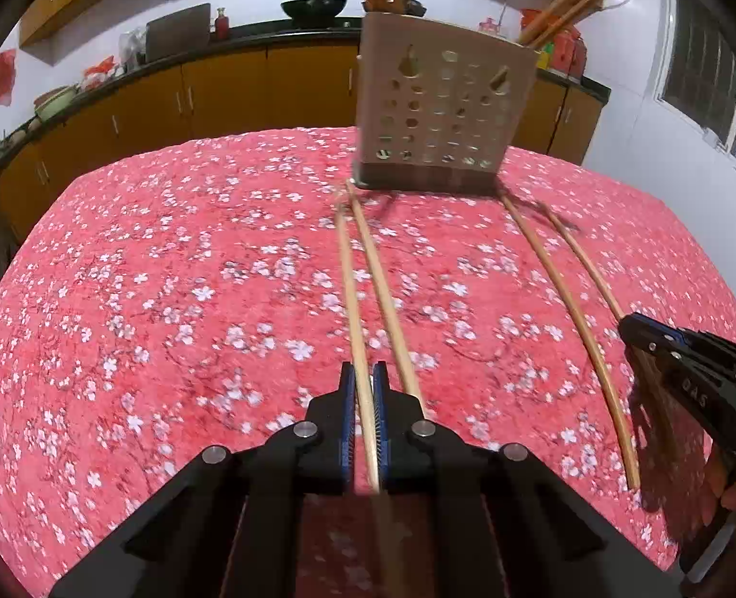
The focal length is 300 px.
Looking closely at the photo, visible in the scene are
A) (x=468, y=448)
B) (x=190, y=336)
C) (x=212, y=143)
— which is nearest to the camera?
(x=468, y=448)

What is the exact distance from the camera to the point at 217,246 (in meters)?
0.179

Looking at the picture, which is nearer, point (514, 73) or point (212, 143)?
point (514, 73)

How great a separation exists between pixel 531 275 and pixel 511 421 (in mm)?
109

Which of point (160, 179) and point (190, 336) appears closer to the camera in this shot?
point (190, 336)

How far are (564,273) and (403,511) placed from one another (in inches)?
7.76

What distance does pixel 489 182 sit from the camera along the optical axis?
0.798 ft

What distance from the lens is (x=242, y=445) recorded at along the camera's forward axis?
0.106 metres

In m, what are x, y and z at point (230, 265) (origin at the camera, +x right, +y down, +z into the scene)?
(-0.084, -0.021, 0.169)

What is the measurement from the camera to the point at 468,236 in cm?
20.4

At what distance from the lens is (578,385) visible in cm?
13.4

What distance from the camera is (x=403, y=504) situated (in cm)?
9.7

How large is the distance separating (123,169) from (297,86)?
1047 millimetres

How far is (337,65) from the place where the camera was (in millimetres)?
957

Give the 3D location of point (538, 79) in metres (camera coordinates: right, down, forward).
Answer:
(0.903, -1.152, 1.044)

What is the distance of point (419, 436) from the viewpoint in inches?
3.04

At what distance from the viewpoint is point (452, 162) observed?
222 mm

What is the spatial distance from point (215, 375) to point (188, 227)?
12.9 cm

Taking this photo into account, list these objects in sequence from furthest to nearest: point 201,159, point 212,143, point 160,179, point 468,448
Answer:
1. point 212,143
2. point 201,159
3. point 160,179
4. point 468,448

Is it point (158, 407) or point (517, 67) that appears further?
point (517, 67)

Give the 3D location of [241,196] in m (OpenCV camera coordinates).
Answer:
(-0.103, -0.083, 0.217)

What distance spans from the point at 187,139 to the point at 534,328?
4.915ft

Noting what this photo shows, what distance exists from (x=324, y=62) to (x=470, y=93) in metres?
1.158
